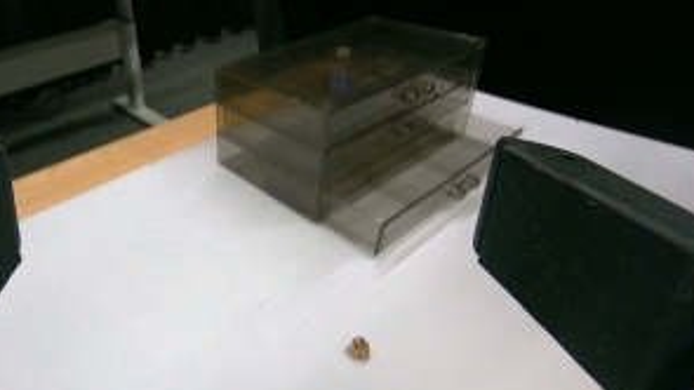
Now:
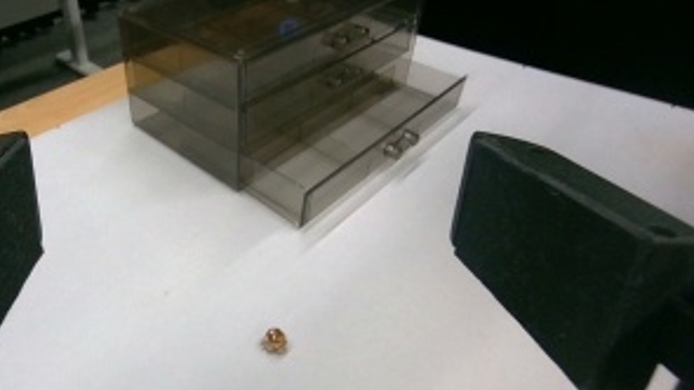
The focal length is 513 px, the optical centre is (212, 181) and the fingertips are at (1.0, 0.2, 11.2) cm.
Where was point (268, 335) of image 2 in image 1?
[354, 343]
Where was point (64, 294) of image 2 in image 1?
[168, 306]
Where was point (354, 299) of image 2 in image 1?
[427, 318]
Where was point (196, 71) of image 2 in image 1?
[281, 117]
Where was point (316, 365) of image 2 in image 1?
[396, 370]
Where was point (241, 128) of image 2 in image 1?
[324, 167]
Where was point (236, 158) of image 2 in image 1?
[317, 194]
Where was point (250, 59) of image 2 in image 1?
[336, 109]
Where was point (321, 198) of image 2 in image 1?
[394, 230]
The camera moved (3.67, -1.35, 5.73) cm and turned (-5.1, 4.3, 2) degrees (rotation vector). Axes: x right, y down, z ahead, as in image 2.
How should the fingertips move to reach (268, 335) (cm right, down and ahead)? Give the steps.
Match in image 1: (354, 343)
Lens distortion: small
Corrected for the turn = (354, 343) rotated by (5.1, -4.3, -2) degrees = (315, 287)
Shift in y = 287 − 335 = -48 px
Pixels from centre = 287 − 181 = 106 px
Depth = (focal length × move down − pixels from centre × move ahead) / shift = (513 × (-1.35) − 106 × 5.73) / (-48) = (-692.55 − 607.38) / (-48) = -1299.93 / (-48) = 27.1 cm
Right of the camera = (x − centre x) × depth / focal length = (268 − 212) × 27.1 / 513 = 3.0 cm
Down from the camera = (y − centre y) × depth / focal length = (335 − 181) × 27.1 / 513 = 8.1 cm
From the fingertips = (right, down, depth) − fingertips = (3.0, 8.1, 27.1) − (1.0, 0.2, 11.2) = (2.0, 7.9, 15.9) cm
Between the fingers? no
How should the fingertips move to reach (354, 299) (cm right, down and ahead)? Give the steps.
Match in image 1: (427, 318)
Lens distortion: small
Corrected for the turn = (427, 318) rotated by (5.1, -4.3, -2) degrees = (383, 260)
Shift in y = 260 − 299 = -39 px
Pixels from centre = 260 − 181 = 79 px
Depth = (focal length × move down − pixels from centre × move ahead) / shift = (513 × (-1.35) − 79 × 5.73) / (-39) = (-692.55 − 452.67) / (-39) = -1145.22 / (-39) = 29.4 cm
Right of the camera = (x − centre x) × depth / focal length = (354 − 212) × 29.4 / 513 = 8.1 cm
Down from the camera = (y − centre y) × depth / focal length = (299 − 181) × 29.4 / 513 = 6.8 cm
From the fingertips = (right, down, depth) − fingertips = (8.1, 6.8, 29.4) − (1.0, 0.2, 11.2) = (7.1, 6.6, 18.2) cm
Between the fingers? no
